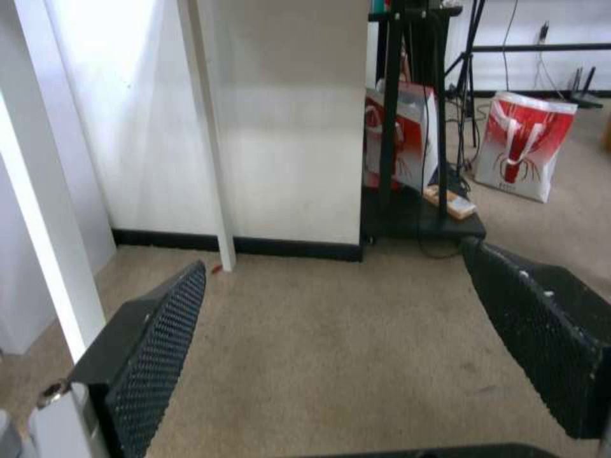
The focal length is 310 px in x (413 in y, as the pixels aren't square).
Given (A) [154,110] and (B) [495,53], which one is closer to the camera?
(A) [154,110]

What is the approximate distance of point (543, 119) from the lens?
1.259 meters

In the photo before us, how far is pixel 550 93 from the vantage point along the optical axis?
268.2cm

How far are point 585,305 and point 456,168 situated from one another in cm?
157.5

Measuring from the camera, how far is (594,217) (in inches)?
49.93

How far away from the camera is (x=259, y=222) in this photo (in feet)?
3.471

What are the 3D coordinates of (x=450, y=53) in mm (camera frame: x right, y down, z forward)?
(1219, -1162, 2618)

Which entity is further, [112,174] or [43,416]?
[112,174]

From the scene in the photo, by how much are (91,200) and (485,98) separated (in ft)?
10.031

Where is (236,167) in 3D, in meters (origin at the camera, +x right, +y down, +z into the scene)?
(-0.227, -0.162, 0.988)

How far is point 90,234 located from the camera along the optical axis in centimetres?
101.6

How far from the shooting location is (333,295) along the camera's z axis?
94.6 centimetres

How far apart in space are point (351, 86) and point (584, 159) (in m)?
1.667

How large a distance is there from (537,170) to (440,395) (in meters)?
1.036

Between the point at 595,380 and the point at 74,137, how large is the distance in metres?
1.205

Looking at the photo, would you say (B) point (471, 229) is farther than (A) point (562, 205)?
No

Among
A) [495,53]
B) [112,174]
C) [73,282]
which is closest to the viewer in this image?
[73,282]

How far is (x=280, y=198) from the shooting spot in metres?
1.012

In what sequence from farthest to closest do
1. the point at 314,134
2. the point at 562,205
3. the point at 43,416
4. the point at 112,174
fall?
the point at 562,205
the point at 112,174
the point at 314,134
the point at 43,416

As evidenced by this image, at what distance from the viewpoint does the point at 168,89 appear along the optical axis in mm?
917

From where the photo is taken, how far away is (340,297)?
93.6 centimetres

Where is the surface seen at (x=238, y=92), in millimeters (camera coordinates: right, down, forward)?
(-200, -310, 893)

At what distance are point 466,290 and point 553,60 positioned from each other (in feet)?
8.440
